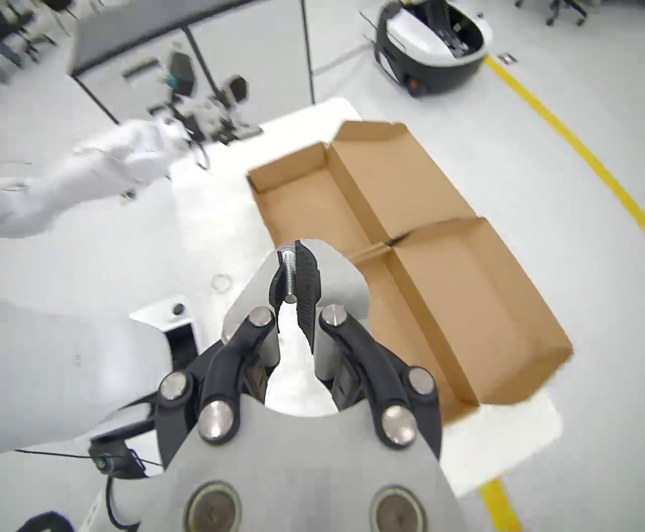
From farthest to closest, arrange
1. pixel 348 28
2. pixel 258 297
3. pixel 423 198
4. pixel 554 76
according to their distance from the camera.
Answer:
1. pixel 348 28
2. pixel 554 76
3. pixel 423 198
4. pixel 258 297

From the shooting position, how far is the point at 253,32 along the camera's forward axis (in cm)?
72.1

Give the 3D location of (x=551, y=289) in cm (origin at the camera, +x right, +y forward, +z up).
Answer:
(117.5, 107.9, -15.6)

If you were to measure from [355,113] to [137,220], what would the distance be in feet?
4.61

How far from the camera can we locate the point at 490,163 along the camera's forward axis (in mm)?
1353

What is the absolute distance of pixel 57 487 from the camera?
1.01 metres

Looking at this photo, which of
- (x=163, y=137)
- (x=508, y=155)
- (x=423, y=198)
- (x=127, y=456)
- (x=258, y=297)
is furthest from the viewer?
(x=508, y=155)

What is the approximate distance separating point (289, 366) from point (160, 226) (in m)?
1.31

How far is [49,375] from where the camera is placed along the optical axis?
341 millimetres

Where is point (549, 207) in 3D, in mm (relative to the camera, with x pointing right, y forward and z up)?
(1304, 1206, 272)

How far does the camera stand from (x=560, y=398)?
929 millimetres

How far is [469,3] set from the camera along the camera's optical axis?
73.95 inches

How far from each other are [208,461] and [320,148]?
25.95 inches

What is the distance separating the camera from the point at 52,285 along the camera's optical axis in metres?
1.39

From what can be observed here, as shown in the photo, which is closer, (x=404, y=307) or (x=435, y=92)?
(x=404, y=307)

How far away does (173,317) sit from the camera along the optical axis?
91.3cm

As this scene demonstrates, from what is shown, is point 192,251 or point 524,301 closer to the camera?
point 524,301

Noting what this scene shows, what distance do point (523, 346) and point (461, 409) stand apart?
0.20 metres

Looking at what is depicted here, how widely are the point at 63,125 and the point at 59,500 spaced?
2.49 meters

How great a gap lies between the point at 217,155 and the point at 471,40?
1766 mm

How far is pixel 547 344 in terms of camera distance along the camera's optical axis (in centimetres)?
44.6

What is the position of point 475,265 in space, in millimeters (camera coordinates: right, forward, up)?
(378, 529, -19)

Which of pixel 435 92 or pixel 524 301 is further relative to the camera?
pixel 435 92
